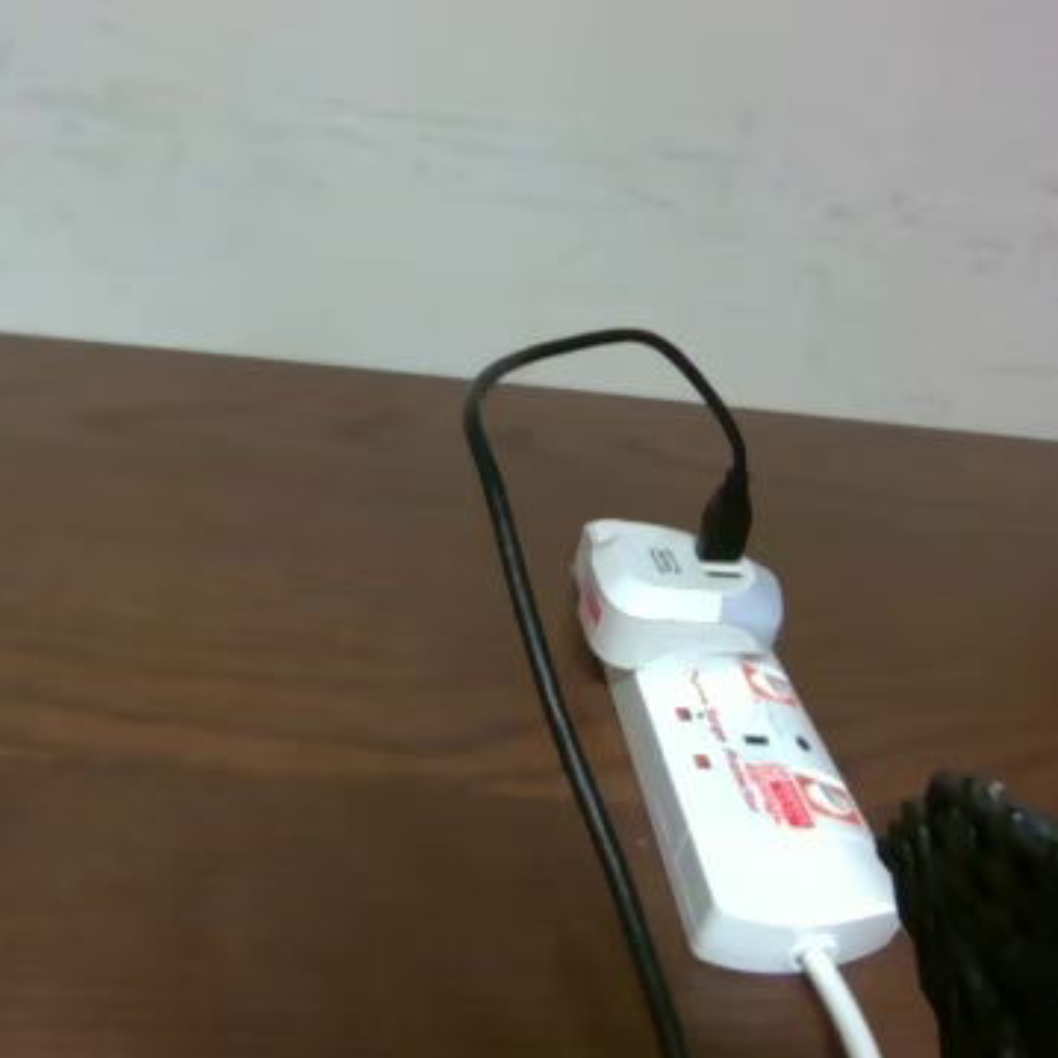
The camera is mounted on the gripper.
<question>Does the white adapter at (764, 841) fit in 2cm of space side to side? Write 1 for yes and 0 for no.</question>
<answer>0</answer>
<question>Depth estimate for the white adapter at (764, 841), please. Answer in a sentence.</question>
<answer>The white adapter at (764, 841) sits 275mm from the camera.</answer>
